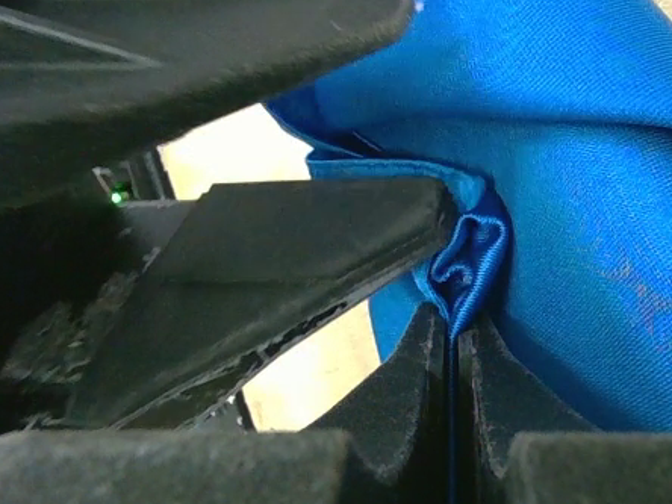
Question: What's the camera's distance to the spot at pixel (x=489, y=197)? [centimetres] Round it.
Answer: 13

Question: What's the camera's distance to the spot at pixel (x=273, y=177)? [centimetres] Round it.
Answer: 25

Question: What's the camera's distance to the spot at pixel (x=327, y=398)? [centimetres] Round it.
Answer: 24

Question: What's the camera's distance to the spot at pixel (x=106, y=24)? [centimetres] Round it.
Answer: 11

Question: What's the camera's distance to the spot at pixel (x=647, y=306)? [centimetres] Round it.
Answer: 10

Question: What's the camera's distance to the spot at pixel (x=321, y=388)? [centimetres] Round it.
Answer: 24

